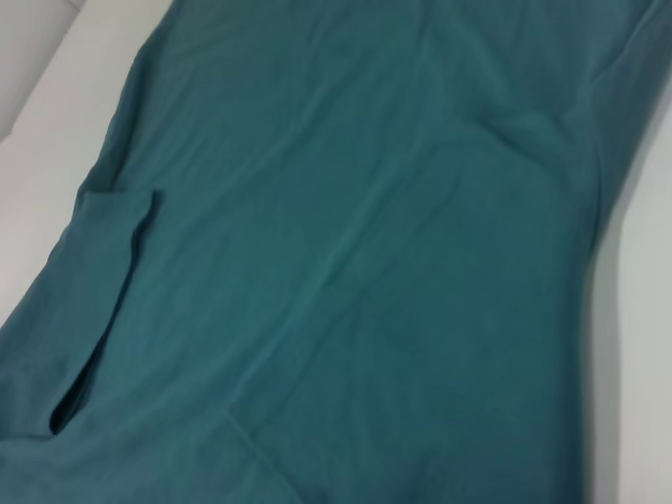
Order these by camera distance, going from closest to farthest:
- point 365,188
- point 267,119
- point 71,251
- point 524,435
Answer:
point 524,435 < point 365,188 < point 267,119 < point 71,251

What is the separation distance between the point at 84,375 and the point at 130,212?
0.13 m

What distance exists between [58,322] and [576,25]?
39.2 centimetres

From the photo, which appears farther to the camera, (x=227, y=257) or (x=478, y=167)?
(x=227, y=257)

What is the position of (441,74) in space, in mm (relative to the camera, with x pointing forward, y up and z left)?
(343, 97, -53)

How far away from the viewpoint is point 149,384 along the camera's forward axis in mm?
369

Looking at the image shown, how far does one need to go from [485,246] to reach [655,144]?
0.243 feet

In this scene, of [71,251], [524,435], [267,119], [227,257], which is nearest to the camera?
[524,435]

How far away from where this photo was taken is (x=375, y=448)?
0.26 meters

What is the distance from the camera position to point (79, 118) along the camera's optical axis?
27.28 inches

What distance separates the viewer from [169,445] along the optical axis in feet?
1.08

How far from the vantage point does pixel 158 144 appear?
52.8cm

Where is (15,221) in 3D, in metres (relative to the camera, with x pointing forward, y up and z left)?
(0.659, 0.034, 0.335)

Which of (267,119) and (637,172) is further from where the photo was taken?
(267,119)

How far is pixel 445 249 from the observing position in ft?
0.92

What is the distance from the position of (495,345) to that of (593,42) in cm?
14.6

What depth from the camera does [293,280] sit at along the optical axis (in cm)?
33.6

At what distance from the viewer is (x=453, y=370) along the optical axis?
0.820ft

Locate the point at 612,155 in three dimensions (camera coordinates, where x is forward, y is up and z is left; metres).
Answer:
(0.249, 0.038, -0.105)

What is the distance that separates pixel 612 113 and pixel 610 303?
82mm

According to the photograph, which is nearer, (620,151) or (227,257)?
(620,151)

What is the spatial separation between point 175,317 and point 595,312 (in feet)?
0.82

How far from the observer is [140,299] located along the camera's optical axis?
1.393 ft
